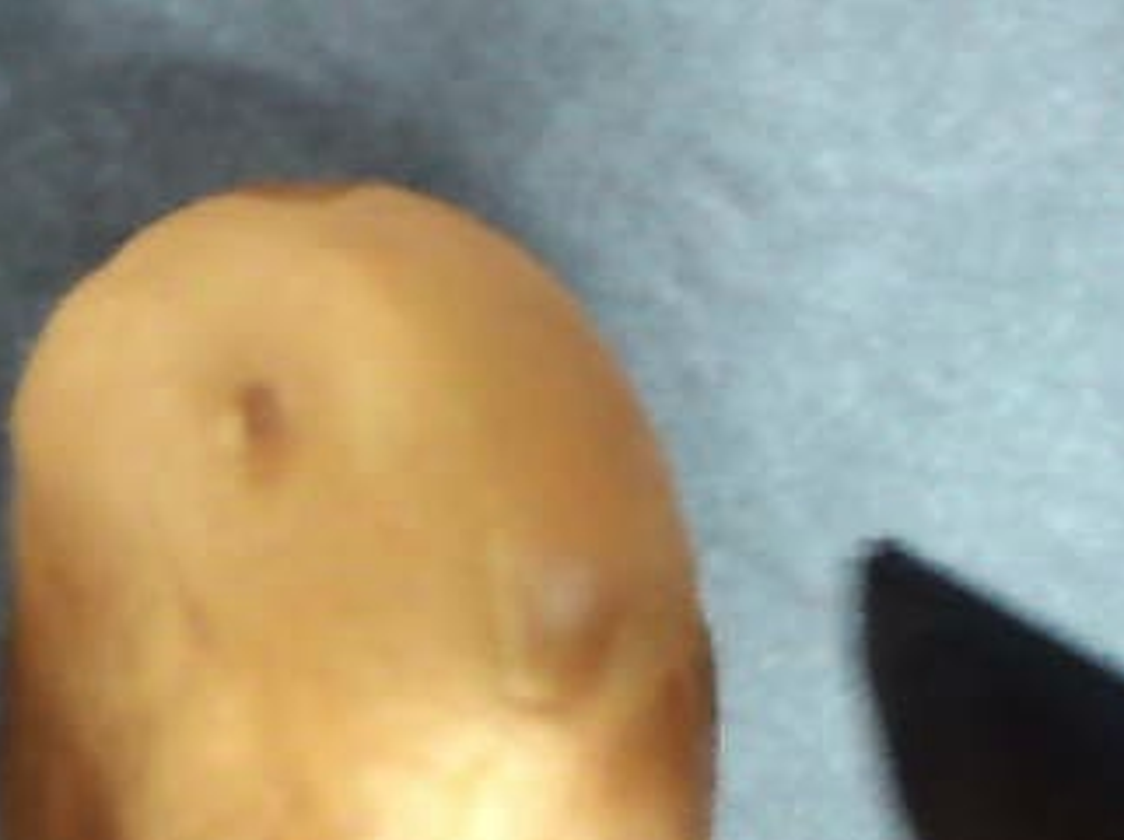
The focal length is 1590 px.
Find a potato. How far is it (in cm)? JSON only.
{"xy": [358, 663], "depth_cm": 10.6}
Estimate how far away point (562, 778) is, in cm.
10.9
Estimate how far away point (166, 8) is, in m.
0.150
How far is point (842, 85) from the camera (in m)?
0.161
